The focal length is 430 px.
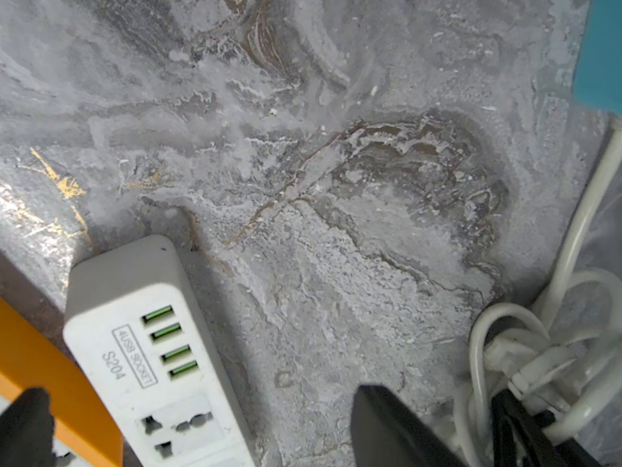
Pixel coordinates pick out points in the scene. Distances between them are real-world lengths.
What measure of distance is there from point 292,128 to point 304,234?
5.2cm

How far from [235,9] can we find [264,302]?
133 mm

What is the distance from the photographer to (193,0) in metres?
0.139

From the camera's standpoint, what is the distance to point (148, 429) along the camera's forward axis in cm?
19.6

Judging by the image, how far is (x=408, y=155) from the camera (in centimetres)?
21.2

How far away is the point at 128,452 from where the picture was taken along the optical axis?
24.2cm

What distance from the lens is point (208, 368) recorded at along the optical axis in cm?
18.8

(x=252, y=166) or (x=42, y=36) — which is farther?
(x=252, y=166)

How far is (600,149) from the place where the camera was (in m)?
0.255

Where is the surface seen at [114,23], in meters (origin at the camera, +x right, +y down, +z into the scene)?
(-0.068, -0.069, 0.132)

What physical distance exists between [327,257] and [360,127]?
0.209ft

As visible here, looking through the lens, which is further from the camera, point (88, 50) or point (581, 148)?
point (581, 148)

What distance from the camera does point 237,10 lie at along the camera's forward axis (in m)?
0.148

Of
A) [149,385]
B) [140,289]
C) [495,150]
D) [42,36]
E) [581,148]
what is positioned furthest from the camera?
[581,148]

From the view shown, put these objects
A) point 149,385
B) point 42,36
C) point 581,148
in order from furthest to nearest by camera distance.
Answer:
point 581,148 > point 149,385 > point 42,36

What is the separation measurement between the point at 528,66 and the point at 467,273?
0.107 meters

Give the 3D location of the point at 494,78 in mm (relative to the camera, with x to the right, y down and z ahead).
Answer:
(79, -66, 208)

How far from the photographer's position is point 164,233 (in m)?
0.182

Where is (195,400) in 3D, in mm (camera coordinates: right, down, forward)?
(-53, 69, 195)

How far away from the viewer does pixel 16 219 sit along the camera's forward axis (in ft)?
0.498

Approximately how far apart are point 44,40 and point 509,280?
26.8cm

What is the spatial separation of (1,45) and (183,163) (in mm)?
78

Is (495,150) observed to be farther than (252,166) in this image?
Yes
